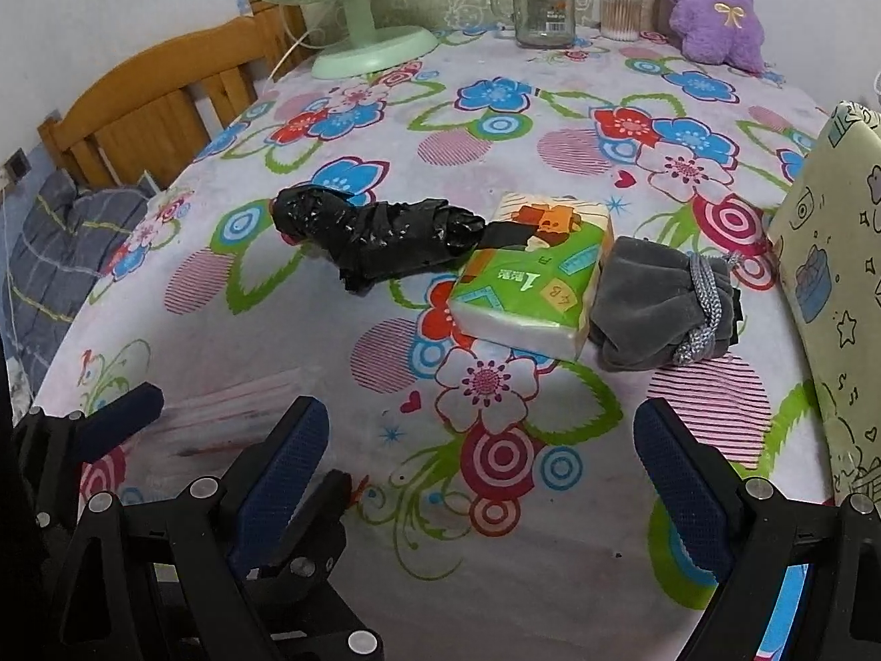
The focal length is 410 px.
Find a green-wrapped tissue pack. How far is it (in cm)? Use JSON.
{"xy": [536, 276], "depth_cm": 15.8}
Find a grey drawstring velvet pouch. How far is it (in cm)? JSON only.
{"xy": [667, 303], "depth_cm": 13.4}
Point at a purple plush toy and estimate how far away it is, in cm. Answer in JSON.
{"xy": [713, 5], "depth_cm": 35.2}
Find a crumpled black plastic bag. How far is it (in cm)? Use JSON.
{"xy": [377, 239], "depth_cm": 18.5}
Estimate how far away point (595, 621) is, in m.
0.096
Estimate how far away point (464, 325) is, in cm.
16.9
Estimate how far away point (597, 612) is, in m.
0.098
